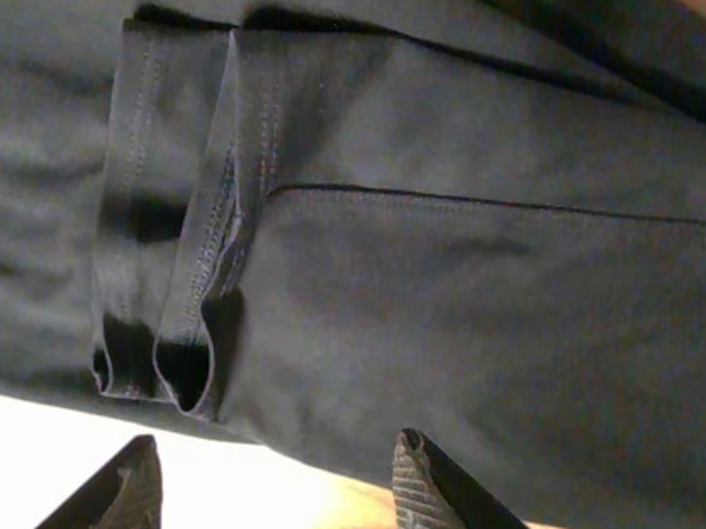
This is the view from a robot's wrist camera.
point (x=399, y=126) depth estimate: 17.1 centimeters
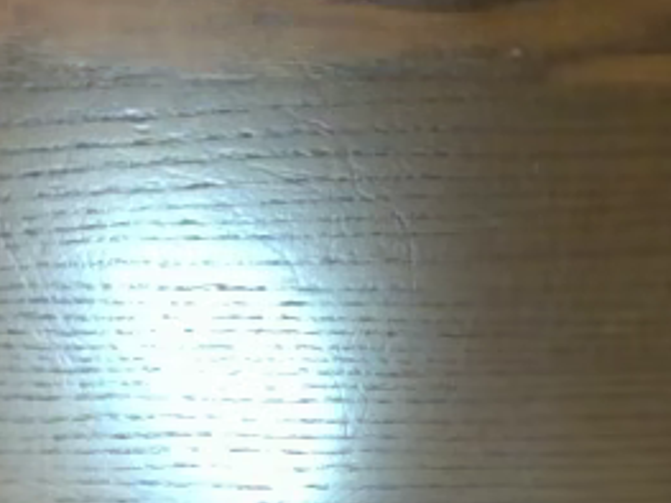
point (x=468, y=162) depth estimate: 17.1 centimeters
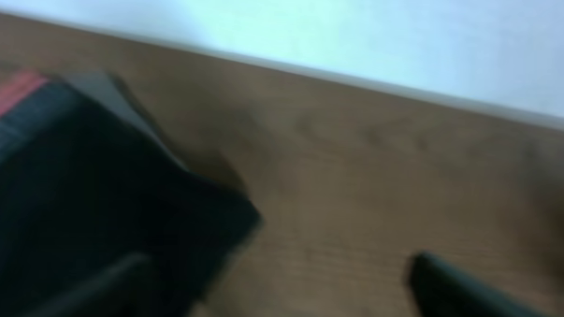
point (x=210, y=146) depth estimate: 38.9 centimeters
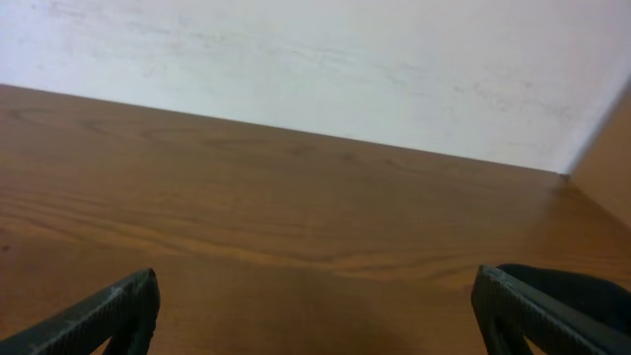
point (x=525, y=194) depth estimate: 54.7 centimeters
